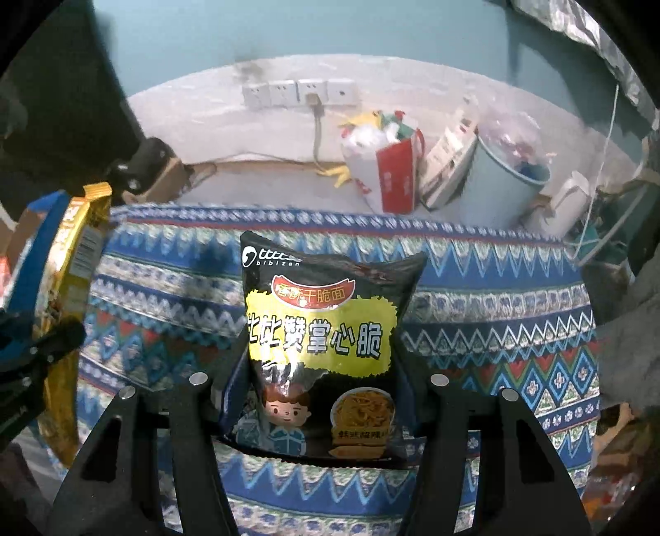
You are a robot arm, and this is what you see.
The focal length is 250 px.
What's the camera depth reading for the surface at 430,251?

Its depth is about 0.220 m.

Which is the more faraway one, the surface at 480,372 or the surface at 488,114?

I'd go with the surface at 488,114.

How far off is the surface at 450,299 from whoever took this picture?

Somewhere near 0.208 m.

As seen in the photo, which lies farther from the camera: the surface at 433,180 or the surface at 426,357?

My answer is the surface at 433,180.

What distance separates the surface at 462,273 from the camera?

It's roughly 0.212 m from the lens.

